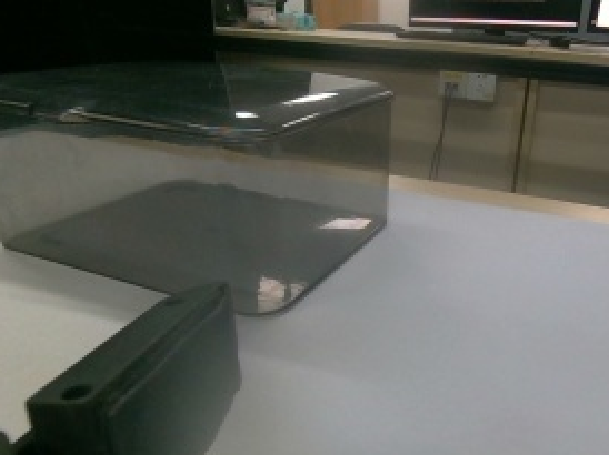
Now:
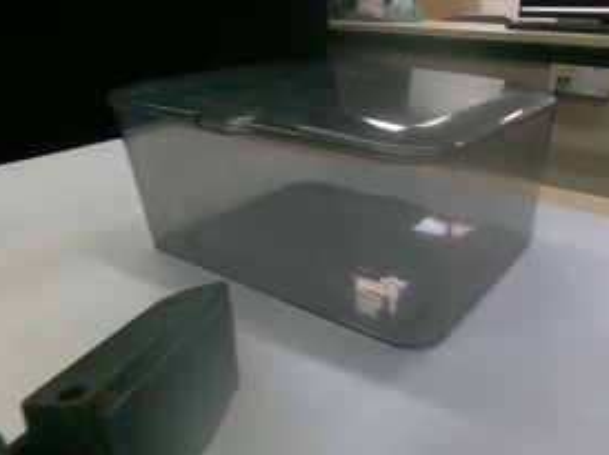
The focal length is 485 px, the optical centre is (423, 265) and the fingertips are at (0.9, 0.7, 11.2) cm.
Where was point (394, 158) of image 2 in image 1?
[220, 140]
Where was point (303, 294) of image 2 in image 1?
[163, 280]
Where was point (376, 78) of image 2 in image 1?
[245, 79]
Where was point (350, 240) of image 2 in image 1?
[206, 228]
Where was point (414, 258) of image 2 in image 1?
[256, 236]
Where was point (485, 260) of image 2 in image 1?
[333, 238]
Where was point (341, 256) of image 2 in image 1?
[198, 243]
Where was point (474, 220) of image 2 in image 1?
[314, 201]
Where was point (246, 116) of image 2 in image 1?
[79, 107]
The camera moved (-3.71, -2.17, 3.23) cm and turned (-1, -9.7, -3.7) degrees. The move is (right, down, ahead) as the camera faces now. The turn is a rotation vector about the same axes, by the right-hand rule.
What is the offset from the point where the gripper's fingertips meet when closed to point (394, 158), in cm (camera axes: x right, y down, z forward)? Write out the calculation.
Match in image 1: (220, 140)
Lens distortion: small
Corrected for the turn = (220, 140) rotated by (1, 9.7, 3.7) degrees = (318, 128)
Disparity in x = 318 - 394 = -76 px
Pixels from centre = 318 - 423 = -105 px
Depth = (focal length * move right - pixels from centre * move ahead) / disparity = (485 * (-3.71) - (-105) * 3.23) / (-76) = (-1799.35 - (-339.15)) / (-76) = -1460.2 / (-76) = 19.2 cm
Right of the camera = (x - centre x) * depth / focal length = (394 - 423) * 19.2 / 485 = -1.1 cm
Down from the camera = (y - centre y) * depth / focal length = (158 - 265) * 19.2 / 485 = -4.2 cm
Offset = (right, down, depth) - fingertips = (-1.1, -4.2, 19.2) - (0.9, 0.7, 11.2) = (-2.0, -4.9, 8.0) cm
Would the fingertips close on that exact spot? no
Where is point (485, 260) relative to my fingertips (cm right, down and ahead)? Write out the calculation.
Match in image 1: (333, 238)
Lens distortion: small
Corrected for the turn = (333, 238) rotated by (1, 9.7, 3.7) degrees = (418, 227)
Disparity in x = 418 - 485 = -67 px
Pixels from centre = 418 - 423 = -5 px
Depth = (focal length * move right - pixels from centre * move ahead) / disparity = (485 * (-3.71) - (-5) * 3.23) / (-67) = (-1799.35 - (-16.15)) / (-67) = -1783.2 / (-67) = 26.6 cm
Right of the camera = (x - centre x) * depth / focal length = (485 - 423) * 26.6 / 485 = 3.4 cm
Down from the camera = (y - centre y) * depth / focal length = (260 - 265) * 26.6 / 485 = -0.3 cm
Offset = (right, down, depth) - fingertips = (3.4, -0.3, 26.6) - (0.9, 0.7, 11.2) = (2.5, -1.0, 15.4) cm
Would the fingertips close on that exact spot? no
